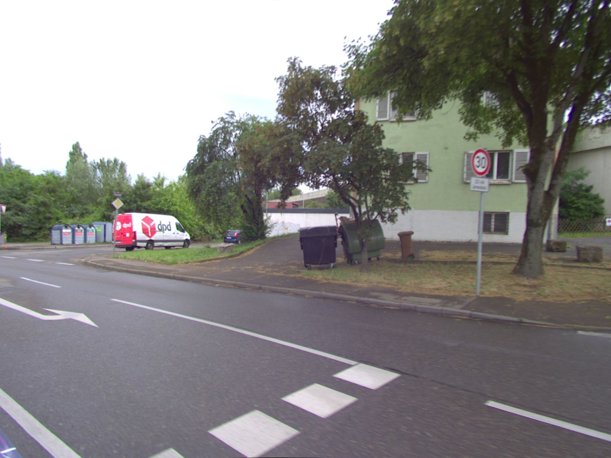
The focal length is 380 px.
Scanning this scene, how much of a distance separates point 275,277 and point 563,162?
26.3 ft

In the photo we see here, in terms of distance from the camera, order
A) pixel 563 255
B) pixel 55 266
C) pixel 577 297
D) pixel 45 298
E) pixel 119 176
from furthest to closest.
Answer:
pixel 119 176 > pixel 55 266 > pixel 563 255 > pixel 45 298 > pixel 577 297

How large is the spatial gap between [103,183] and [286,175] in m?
38.8

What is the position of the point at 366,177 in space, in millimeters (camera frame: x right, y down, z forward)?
(1729, -1447, 11127)

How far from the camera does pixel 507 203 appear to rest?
1683 centimetres

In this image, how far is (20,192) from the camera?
39.2 metres

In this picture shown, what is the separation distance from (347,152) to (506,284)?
4.89m

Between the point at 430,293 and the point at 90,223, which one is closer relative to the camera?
the point at 430,293

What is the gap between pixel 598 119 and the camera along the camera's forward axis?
1214cm

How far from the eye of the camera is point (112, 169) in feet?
147

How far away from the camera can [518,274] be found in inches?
380

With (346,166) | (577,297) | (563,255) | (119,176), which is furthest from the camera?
(119,176)

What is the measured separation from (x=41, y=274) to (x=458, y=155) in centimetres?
1768

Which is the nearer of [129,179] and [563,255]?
[563,255]

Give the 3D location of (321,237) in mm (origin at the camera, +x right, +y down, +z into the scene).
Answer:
(496, 288, 12576)

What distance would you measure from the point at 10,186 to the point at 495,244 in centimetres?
4924

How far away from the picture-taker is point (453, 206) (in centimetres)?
1747

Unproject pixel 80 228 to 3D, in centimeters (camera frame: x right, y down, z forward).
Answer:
(-1969, -7, 3202)

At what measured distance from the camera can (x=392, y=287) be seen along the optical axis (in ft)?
32.9

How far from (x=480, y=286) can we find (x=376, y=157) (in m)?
4.49

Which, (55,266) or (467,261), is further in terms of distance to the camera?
(55,266)

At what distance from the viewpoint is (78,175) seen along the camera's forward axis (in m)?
44.5

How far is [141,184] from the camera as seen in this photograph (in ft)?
133
